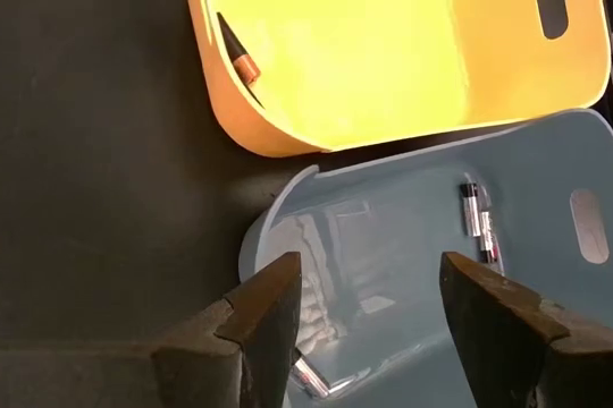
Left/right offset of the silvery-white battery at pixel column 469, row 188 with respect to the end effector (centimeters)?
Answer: 11.3 cm to the right
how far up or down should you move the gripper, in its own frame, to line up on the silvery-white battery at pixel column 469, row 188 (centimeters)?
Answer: 4.6 cm down
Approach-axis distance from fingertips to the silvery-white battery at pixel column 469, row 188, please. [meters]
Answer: approximately 0.219 m
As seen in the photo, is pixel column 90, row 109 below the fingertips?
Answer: no
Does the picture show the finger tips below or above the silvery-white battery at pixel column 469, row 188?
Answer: below
